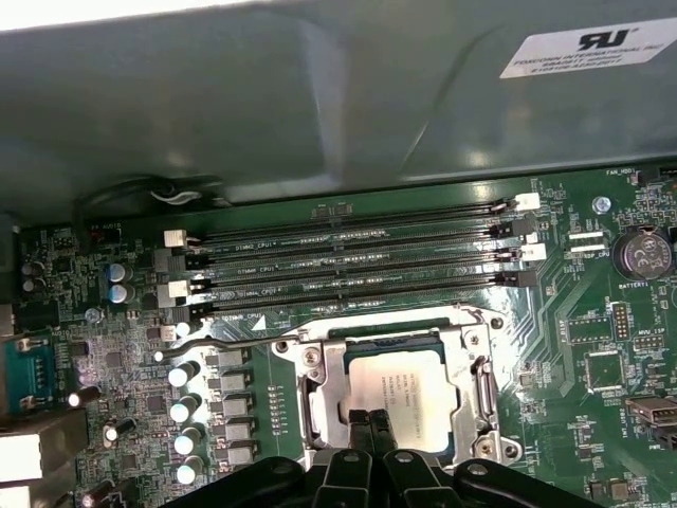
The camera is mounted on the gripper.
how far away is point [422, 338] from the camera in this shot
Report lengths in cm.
18

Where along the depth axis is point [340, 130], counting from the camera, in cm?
11

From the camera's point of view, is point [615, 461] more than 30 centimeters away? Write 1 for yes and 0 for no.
0

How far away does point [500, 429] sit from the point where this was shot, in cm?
18

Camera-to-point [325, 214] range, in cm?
18

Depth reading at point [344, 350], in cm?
18

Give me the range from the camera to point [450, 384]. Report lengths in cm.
18

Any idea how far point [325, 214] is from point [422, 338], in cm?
7

